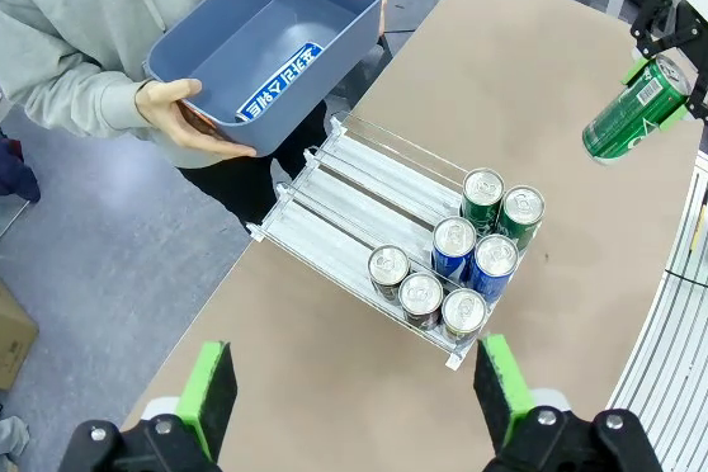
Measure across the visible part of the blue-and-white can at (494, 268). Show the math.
Real span ≈ 4.8 cm
Edge pixels: (473, 257), (509, 276)
Span in the image = √((509 − 473)² + (276 − 257)²) = 41 px
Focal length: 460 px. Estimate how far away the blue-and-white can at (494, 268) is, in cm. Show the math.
Depth = focal length × real span / span in the image = 460 × 4.8 / 41 = 53.9 cm
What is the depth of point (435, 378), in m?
0.59
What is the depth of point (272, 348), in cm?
64.7
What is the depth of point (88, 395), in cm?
153.6
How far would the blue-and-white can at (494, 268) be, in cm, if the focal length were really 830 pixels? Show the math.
Depth = focal length × real span / span in the image = 830 × 4.8 / 41 = 97.2 cm
